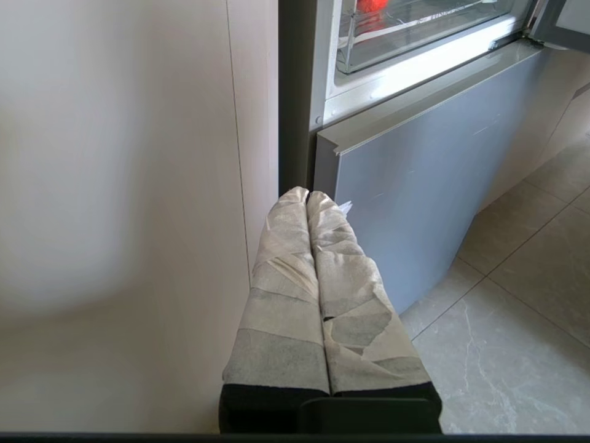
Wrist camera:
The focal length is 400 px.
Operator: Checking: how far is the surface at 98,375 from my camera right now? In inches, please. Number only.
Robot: 22.9
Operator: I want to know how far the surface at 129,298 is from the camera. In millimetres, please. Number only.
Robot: 535
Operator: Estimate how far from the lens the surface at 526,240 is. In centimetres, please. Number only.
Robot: 151.4
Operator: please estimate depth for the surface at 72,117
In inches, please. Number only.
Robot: 13.8
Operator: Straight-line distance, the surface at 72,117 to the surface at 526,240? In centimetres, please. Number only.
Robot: 157.2
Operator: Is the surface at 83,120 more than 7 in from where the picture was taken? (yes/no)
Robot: Yes
